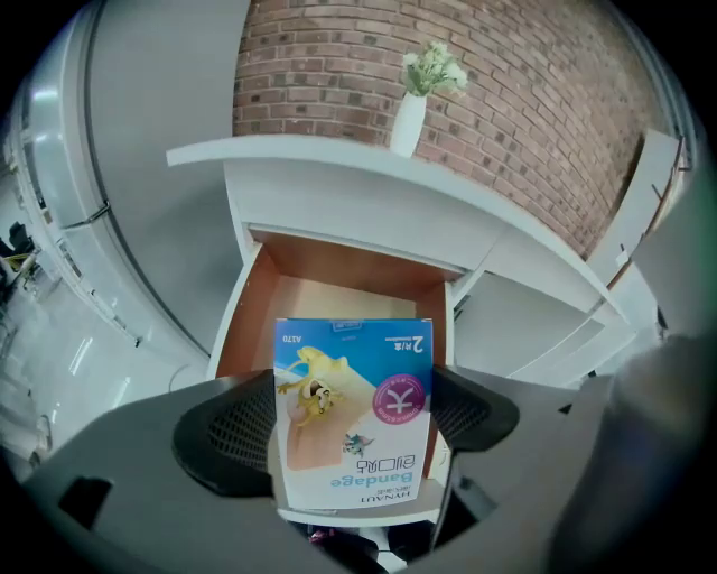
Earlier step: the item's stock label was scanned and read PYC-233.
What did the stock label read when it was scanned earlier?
The stock label read PYC-233.
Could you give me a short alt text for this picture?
A gripper holds a blue and white box of bandages above an open drawer in a white piece of furniture, with a brick-patterned wall behind.
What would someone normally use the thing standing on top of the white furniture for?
It is a vase, normally used for holding and displaying flowers.
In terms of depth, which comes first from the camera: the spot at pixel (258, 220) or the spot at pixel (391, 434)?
The spot at pixel (391, 434)
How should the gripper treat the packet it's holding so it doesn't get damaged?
Grip it by its sides with only light pressure, since a thin carton like that can easily be crushed.
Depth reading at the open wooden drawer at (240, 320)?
7.9 inches
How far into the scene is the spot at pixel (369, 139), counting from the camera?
18.8 inches
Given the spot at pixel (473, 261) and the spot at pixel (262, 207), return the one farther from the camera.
The spot at pixel (473, 261)
